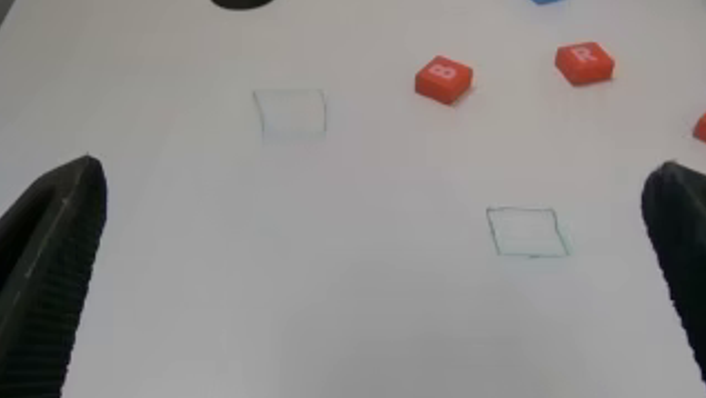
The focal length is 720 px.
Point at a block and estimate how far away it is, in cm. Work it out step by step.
Position in the image: (585, 63)
Opposite edges: (558, 68), (611, 59)
Apparent span = sqrt((611 - 558)^2 + (68 - 59)^2) = 54 px
Physical span ≈ 3.6 cm
Depth = focal length * physical span / apparent span = 720 * 3.6 / 54 = 48.0 cm
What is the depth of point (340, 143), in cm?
47.7
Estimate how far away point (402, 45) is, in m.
0.56
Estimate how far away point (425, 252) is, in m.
0.41
